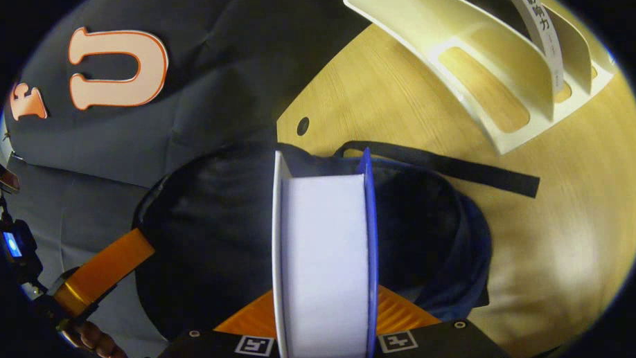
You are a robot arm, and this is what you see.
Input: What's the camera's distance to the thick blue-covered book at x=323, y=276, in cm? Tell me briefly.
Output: 8.4 centimeters from the camera.
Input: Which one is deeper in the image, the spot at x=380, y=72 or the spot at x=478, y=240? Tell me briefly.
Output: the spot at x=380, y=72
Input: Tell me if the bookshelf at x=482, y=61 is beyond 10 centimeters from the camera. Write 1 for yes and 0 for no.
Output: 1
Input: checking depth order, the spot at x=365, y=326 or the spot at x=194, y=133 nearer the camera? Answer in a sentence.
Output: Pretty sure it's the spot at x=365, y=326.
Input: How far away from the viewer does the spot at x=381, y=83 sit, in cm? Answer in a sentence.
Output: The spot at x=381, y=83 sits about 36.8 centimeters away.
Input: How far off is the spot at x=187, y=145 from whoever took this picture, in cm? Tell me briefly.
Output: About 59.5 centimeters.
